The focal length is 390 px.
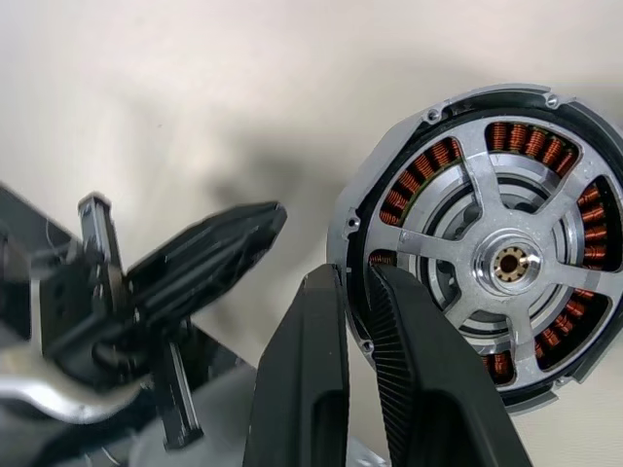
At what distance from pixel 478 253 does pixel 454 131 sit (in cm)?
3.1

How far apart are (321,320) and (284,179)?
0.145 m

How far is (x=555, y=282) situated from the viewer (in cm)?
9.7

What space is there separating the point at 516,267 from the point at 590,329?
0.030 metres

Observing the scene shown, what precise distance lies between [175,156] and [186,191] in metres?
0.026

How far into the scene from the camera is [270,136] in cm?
21.6

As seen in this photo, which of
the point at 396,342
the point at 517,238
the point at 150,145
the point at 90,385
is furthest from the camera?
the point at 150,145

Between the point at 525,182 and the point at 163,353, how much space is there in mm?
153

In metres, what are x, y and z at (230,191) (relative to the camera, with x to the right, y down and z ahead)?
(-0.045, -0.026, 0.230)

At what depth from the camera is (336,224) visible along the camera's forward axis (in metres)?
0.103

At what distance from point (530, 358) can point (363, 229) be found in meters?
0.056

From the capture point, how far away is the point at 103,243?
0.166m

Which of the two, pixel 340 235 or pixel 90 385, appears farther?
pixel 90 385

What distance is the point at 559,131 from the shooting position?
96mm

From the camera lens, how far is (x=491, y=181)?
9.6 centimetres

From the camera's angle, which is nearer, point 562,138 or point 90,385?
point 562,138

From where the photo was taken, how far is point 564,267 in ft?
0.317

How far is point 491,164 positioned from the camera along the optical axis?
9.6cm

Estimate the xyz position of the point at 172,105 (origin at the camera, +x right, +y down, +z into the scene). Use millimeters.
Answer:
(-89, -86, 256)

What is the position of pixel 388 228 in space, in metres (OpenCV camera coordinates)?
(0.022, -0.002, 0.101)

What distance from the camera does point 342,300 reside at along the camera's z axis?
7.8cm

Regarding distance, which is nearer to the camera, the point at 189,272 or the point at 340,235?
the point at 340,235

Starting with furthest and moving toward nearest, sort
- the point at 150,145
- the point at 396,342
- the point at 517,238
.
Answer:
the point at 150,145, the point at 517,238, the point at 396,342
